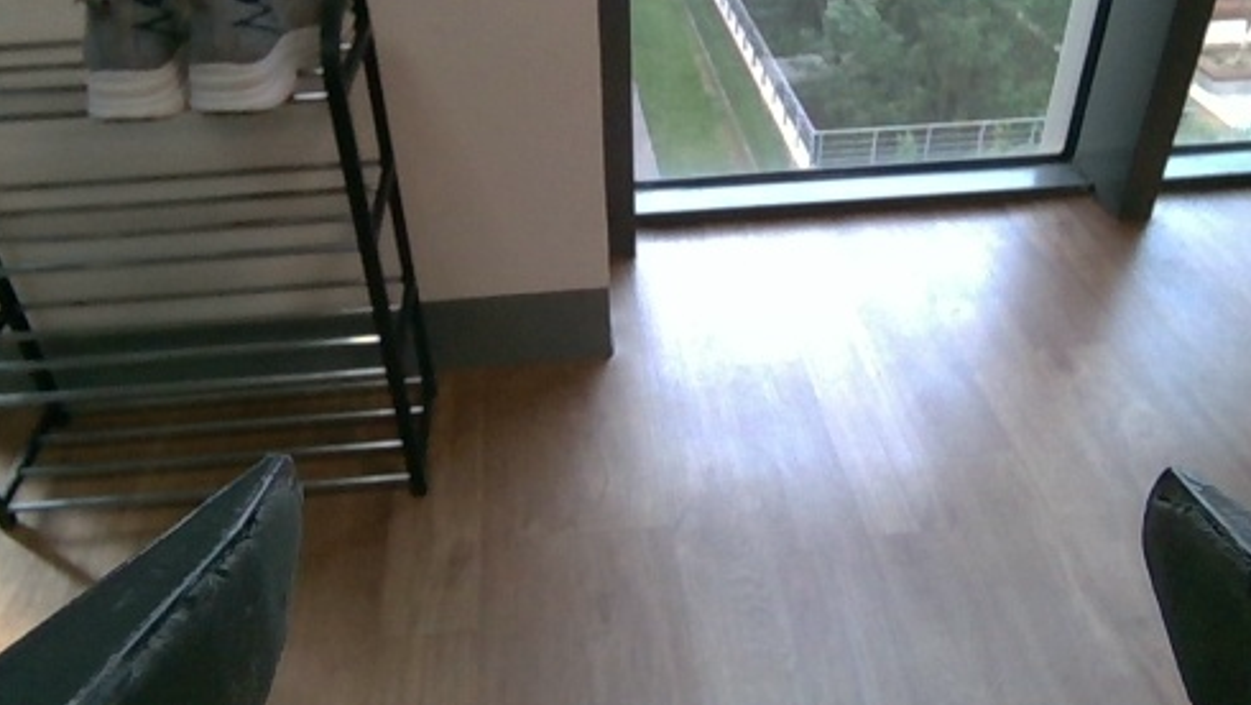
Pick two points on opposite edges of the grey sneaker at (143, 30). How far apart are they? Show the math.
Actual span: about 7.7 cm
Opposite edges: (85, 30), (187, 30)
Span in the image = 187 - 85 = 102 px
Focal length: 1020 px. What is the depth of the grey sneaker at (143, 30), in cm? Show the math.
Distance from the camera = focal length * actual span / span in the image = 1020 * 7.7 / 102 = 77.0 cm
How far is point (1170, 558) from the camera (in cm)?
9.6
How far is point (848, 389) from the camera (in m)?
1.260
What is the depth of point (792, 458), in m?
1.163
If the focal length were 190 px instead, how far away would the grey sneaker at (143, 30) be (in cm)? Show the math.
Distance from the camera = focal length * actual span / span in the image = 190 * 7.7 / 102 = 14.3 cm
